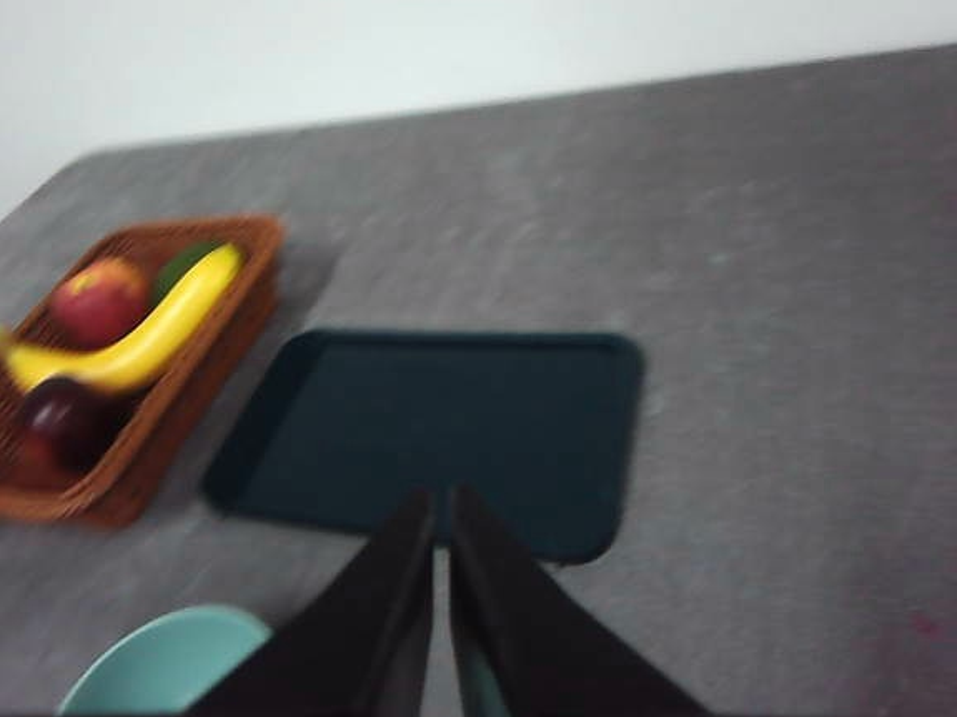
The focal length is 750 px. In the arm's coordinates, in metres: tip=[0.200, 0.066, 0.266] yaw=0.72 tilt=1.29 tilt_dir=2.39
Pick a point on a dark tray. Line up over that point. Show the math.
Dark tray: at (441, 416)
Where the gripper would land: below the image
Offset right in the image ≈ -0.074 m
Offset up in the image ≈ 0.263 m
Image right, in the arm's axes = (cos(yaw), sin(yaw)) = (cos(0.72), sin(0.72)) = (0.752, 0.659)
Image up, in the arm's axes = (-sin(yaw), cos(yaw)) = (-0.659, 0.752)
Move = offset right · image right + offset up · image up = -0.074 · (0.752, 0.659) + 0.263 · (-0.659, 0.752) = (-0.229, 0.149) m
New position = tip + move = (0.200, 0.066) + (-0.229, 0.149) = (-0.029, 0.215) m
Distance to move = √((-0.229)² + 0.149²) = 0.273 m
Already lined up (within 0.02 m)? 0.273 ≥ 0.02, so no
